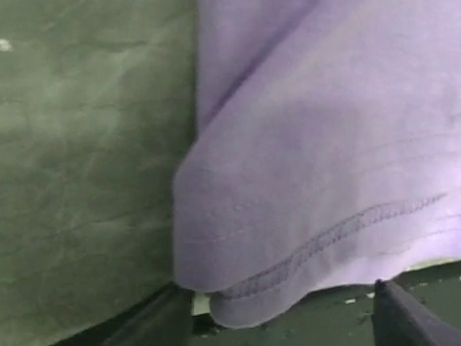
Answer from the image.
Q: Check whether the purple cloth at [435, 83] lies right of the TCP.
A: yes
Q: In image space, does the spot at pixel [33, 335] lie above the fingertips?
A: no
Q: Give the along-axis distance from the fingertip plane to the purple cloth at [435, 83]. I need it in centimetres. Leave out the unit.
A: 4.6
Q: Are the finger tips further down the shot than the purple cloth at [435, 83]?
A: yes
